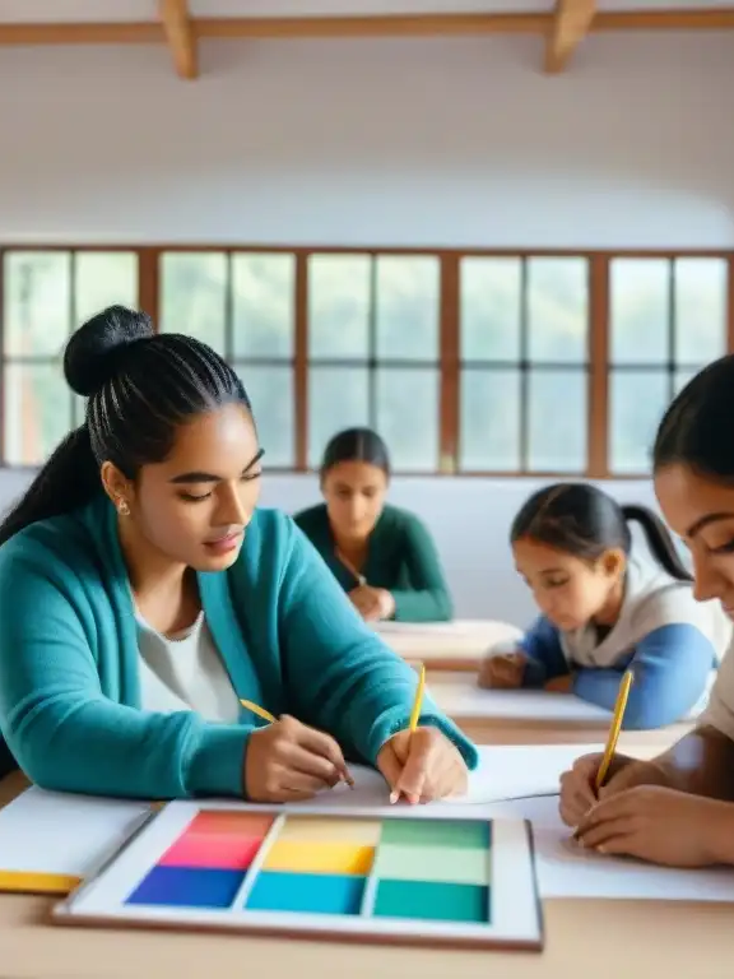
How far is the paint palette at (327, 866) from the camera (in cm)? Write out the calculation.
Endpoints: (54, 906), (542, 934)
Real span ≈ 35.9 cm
Span in pixels = √((542 − 54)² + (934 − 906)²) = 489 px
Focal length ≈ 1270 px
Depth = focal length × real span / span in pixels = 1270 × 35.9 / 489 = 93.2 cm
